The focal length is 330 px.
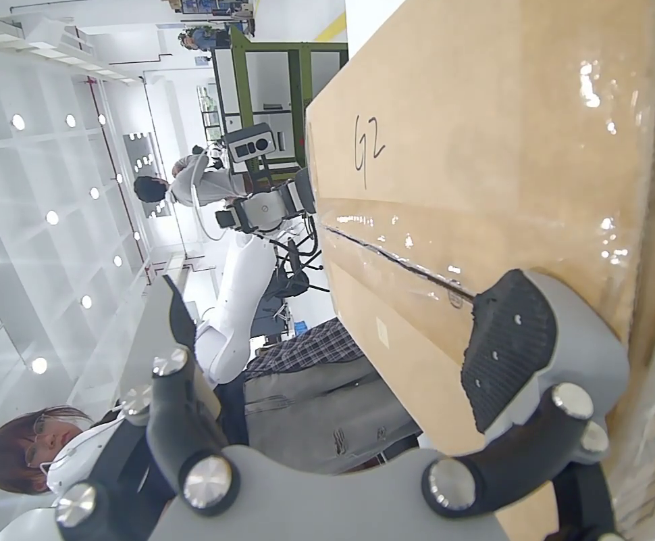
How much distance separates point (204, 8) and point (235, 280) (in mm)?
6557

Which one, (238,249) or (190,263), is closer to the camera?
(238,249)

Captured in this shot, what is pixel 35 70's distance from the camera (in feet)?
17.74

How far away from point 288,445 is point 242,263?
50.4 centimetres

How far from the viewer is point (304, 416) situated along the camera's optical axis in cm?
84.0

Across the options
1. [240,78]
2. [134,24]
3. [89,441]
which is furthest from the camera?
[134,24]

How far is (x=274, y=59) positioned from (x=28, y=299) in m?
5.89

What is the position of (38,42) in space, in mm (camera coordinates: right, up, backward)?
(-4521, 3523, -4697)

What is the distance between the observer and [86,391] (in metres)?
5.76

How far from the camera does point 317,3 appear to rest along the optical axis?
2335 millimetres

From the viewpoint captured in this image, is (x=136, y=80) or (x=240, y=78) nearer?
(x=240, y=78)

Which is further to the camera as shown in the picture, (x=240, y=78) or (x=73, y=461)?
(x=240, y=78)

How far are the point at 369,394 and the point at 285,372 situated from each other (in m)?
0.23

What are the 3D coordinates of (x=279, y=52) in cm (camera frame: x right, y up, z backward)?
(-24.5, 105.6, -151.9)

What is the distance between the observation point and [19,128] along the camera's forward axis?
5115mm

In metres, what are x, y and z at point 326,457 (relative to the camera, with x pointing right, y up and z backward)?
(-0.007, -0.464, -0.804)

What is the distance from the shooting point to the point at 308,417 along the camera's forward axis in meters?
0.84

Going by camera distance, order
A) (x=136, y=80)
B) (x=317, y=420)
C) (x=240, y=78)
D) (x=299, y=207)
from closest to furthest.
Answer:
(x=299, y=207) → (x=317, y=420) → (x=240, y=78) → (x=136, y=80)

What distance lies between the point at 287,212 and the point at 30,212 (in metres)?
6.93

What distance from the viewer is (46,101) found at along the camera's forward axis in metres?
5.64

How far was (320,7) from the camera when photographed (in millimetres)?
2300

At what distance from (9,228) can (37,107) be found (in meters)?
2.28

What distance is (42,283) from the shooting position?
5.40 meters
